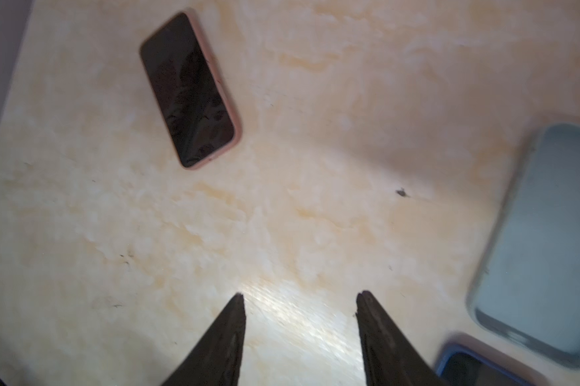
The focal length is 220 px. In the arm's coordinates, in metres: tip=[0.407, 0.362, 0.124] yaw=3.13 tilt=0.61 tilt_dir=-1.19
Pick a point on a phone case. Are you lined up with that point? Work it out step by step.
Phone case: pixel (551, 272)
Spot straight below the gripper: (333, 253)
Error right in the image: about 0.154 m
Error up in the image: about -0.002 m
Image right, in the arm's axes = (cos(yaw), sin(yaw)) = (cos(3.13), sin(3.13)) = (-1.000, 0.012)
Image up, in the arm's axes = (-sin(yaw), cos(yaw)) = (-0.012, -1.000)
Move = error right * image right + error up * image up = 0.154 * (-1.000, 0.012) + (-0.002) * (-0.012, -1.000) = (-0.154, 0.004) m
Target = tip + move = (0.407, 0.362) + (-0.154, 0.004) = (0.253, 0.366) m
Length of the move = sqrt((-0.154)^2 + 0.004^2) = 0.154 m
Lined up (within 0.02 m)? 0.154 >= 0.02, so no
